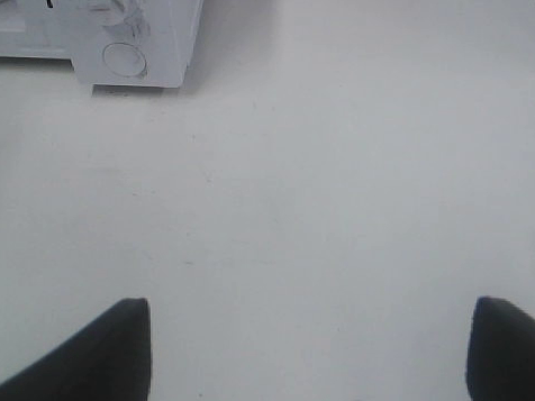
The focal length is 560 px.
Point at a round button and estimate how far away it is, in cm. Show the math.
Pixel: (124, 57)
Edges: (103, 60), (145, 60)
Size in the image = 145 - 103 = 42 px
Real size ~ 3.5 cm
Distance from the camera = focal length * real size / size in the image = 560 * 3.5 / 42 = 46.7 cm
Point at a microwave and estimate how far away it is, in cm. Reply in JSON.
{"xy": [114, 9], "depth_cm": 43.2}
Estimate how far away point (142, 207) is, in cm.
44.5
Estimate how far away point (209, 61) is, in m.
0.566
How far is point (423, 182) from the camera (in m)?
0.477
